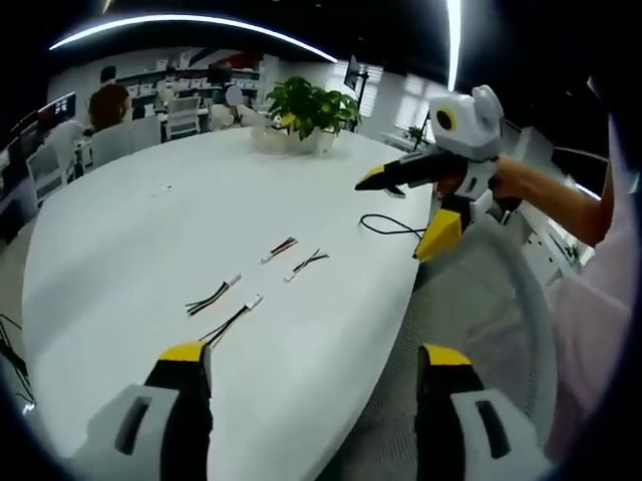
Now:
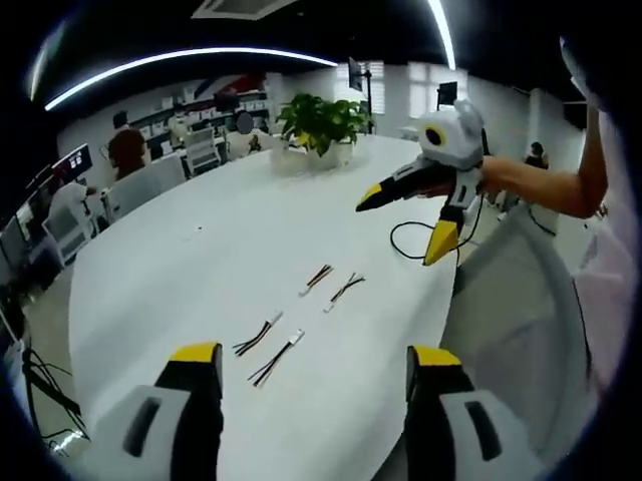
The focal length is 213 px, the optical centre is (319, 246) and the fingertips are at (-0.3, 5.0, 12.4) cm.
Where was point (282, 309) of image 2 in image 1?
[241, 272]
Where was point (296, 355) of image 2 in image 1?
[252, 319]
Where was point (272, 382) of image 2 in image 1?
[224, 345]
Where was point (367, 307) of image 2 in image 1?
[329, 282]
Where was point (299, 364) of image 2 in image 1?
[254, 329]
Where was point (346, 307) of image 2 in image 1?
[307, 279]
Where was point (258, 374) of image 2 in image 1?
[211, 335]
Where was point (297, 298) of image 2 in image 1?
[258, 264]
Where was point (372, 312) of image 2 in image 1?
[333, 288]
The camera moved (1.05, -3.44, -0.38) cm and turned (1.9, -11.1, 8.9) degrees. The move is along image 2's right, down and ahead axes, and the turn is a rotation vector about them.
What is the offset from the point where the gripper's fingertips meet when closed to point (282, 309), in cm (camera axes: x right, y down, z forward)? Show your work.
Same point in image 1: (241, 272)
Lens distortion: small
With the camera's turn undone = (241, 272) rotated by (-1.9, 11.1, -8.9) degrees = (290, 286)
Parallax in y = 286 - 309 = -23 px
Pixels from centre = 286 - 246 = 40 px
Depth = (focal length * move down - pixels from centre * move ahead) / parallax = (213 * (-3.44) - 40 * (-0.38)) / (-23) = (-732.72 - (-15.2)) / (-23) = -717.52 / (-23) = 31.2 cm
Right of the camera: about -5.7 cm
Down from the camera: about 9.7 cm
From the fingertips = (right, down, depth) - fingertips = (-5.7, 9.7, 31.2) - (-0.3, 5.0, 12.4) = (-5.4, 4.7, 18.8) cm
Between the fingers? no
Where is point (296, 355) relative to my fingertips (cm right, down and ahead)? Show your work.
Same point in image 1: (252, 319)
Lens distortion: too large to triangulate
Depth: about 24.6 cm
Right of the camera: about -3.0 cm
Down from the camera: about 13.9 cm
From the fingertips = (right, down, depth) - fingertips = (-3.0, 13.9, 24.6) - (-0.3, 5.0, 12.4) = (-2.7, 8.9, 12.2) cm
Between the fingers? no
